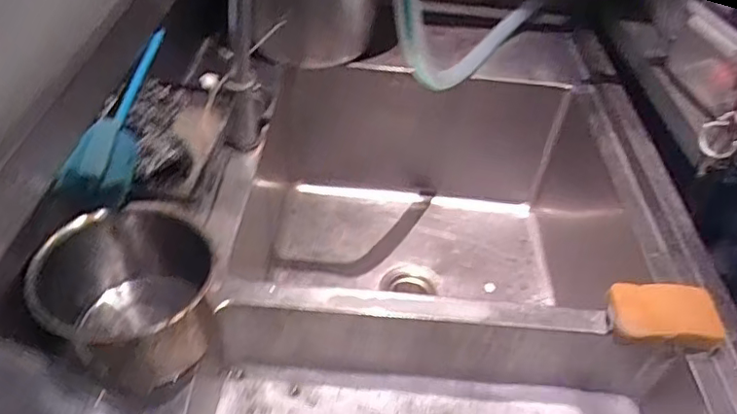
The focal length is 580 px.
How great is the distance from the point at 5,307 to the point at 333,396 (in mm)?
374

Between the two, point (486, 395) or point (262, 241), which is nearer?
point (486, 395)

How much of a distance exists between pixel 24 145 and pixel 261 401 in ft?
1.227

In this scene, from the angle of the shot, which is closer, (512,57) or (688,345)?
(688,345)

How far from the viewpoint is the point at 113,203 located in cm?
56.0

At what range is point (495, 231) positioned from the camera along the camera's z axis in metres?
1.198

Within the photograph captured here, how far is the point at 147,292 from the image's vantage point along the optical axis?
1.953ft

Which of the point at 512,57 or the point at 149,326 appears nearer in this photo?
the point at 149,326

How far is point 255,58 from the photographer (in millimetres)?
1107

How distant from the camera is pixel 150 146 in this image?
0.622 meters

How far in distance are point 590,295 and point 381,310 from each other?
89.8cm

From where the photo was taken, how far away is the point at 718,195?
81.8 cm

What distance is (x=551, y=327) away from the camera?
629mm

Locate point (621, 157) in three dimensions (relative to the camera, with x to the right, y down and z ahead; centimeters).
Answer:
(42.0, -8.1, 96.2)

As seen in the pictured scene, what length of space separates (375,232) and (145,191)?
2.161 feet

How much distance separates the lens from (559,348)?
2.143 feet

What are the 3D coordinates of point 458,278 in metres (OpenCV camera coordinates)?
(0.170, 0.137, 1.090)

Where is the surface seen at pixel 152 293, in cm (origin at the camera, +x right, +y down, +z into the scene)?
(-22.6, 9.0, 59.7)

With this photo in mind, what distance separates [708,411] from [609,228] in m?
0.722

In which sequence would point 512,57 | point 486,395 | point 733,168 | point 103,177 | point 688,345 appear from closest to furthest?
point 103,177
point 688,345
point 486,395
point 733,168
point 512,57

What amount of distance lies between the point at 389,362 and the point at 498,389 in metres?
0.140

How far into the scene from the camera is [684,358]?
2.075ft

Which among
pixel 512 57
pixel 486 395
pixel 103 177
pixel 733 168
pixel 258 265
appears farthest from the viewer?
pixel 512 57
